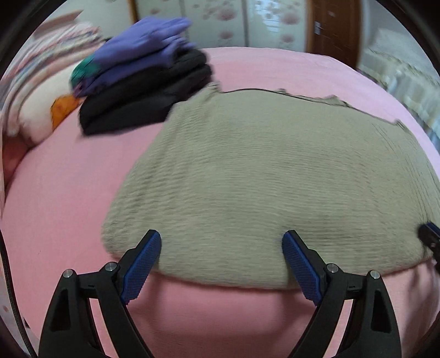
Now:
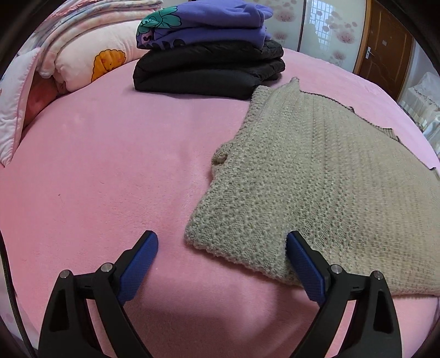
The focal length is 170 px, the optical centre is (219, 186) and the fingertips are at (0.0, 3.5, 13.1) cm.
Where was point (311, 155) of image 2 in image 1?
[207, 160]
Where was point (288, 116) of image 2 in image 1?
[188, 128]
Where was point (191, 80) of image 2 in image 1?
[120, 117]
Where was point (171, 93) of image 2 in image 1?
[110, 132]
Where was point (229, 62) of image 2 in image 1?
[145, 90]
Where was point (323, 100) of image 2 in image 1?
[239, 94]
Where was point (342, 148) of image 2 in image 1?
[246, 141]
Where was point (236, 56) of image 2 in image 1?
[149, 83]
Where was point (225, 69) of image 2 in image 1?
[144, 98]
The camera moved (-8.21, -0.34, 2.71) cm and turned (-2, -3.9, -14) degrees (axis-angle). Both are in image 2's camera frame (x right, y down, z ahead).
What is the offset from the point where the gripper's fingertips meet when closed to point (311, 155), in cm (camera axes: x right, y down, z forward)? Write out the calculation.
In image 1: (207, 160)
Lens distortion: too large to triangulate
Estimated depth: about 13.9 cm
Right of the camera: about 8.5 cm
Down from the camera: about -2.9 cm
Offset = (right, down, depth) - fingertips = (8.5, -2.9, 13.9) - (0.0, 3.5, 13.1) = (8.5, -6.4, 0.8) cm
Between the fingers? no
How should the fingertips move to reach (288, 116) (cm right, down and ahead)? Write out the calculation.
In image 1: (188, 128)
Lens distortion: too large to triangulate
Estimated depth: about 17.0 cm
Right of the camera: about 7.8 cm
Down from the camera: about -8.0 cm
Offset = (right, down, depth) - fingertips = (7.8, -8.0, 17.0) - (0.0, 3.5, 13.1) = (7.8, -11.5, 3.9) cm
Between the fingers? no
